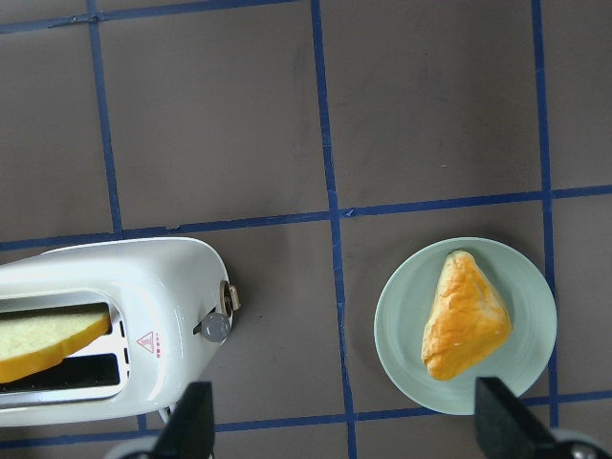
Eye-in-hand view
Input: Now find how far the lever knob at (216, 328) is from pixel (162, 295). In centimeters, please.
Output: 5.3cm
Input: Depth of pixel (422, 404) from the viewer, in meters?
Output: 0.500m
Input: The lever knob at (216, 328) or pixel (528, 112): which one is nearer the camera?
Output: the lever knob at (216, 328)
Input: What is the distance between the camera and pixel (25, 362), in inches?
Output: 10.9in
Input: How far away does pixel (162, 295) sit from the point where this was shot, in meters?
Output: 0.348m
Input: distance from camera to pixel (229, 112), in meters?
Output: 0.489m
